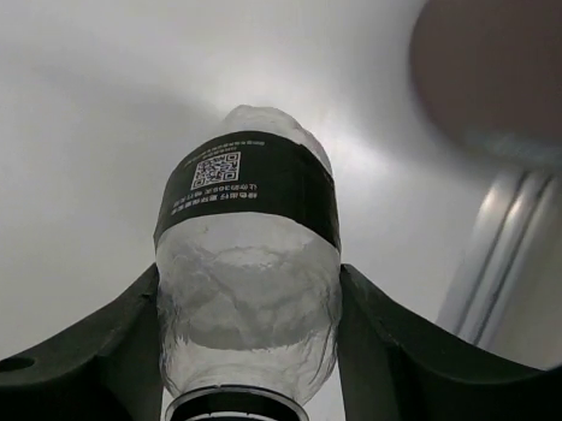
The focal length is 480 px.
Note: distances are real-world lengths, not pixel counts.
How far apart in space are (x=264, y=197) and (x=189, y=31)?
251mm

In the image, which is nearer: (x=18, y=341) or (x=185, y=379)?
(x=185, y=379)

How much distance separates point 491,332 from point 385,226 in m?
0.134

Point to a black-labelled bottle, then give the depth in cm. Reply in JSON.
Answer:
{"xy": [249, 272], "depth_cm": 12.0}

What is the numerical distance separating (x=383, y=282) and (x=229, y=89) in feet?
0.633

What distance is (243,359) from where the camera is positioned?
0.110m

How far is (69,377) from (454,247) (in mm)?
356

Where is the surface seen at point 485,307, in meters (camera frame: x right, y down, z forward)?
(0.170, 0.081, 0.400)

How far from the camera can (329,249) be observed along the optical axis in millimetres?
135

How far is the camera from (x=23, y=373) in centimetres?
6.7

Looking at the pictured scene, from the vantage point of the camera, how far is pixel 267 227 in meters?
0.126

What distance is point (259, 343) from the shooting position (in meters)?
0.112

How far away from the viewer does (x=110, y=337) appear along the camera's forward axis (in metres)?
0.088

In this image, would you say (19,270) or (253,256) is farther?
(19,270)

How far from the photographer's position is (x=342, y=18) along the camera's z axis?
34.1cm

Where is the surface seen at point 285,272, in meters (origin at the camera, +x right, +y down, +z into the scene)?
(0.001, 0.016, 0.122)

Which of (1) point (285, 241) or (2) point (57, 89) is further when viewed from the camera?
(2) point (57, 89)

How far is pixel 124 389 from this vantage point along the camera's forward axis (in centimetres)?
9.0
